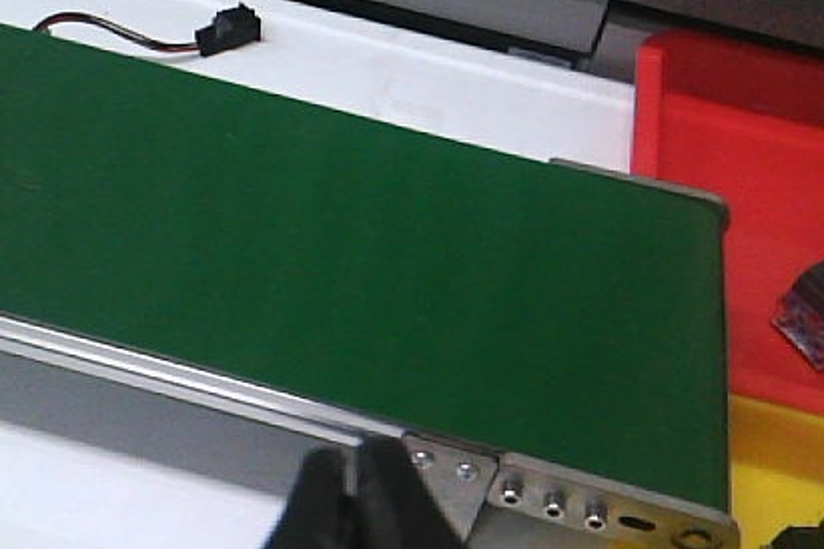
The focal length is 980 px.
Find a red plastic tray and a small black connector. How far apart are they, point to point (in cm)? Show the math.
Red plastic tray: pixel (790, 135), depth ≈ 57.0 cm
Small black connector: pixel (235, 27), depth ≈ 56.2 cm
Difference across the image ≈ 32.4 cm
Depth difference = 57.0 − 56.2 = 0.8 cm
Straight-line distance = √(difference across the image² + depth difference²) = √(32.4² + 0.8²) = 32.4 cm
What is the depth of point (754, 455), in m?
0.41
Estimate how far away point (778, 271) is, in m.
0.49
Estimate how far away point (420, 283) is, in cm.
37.3
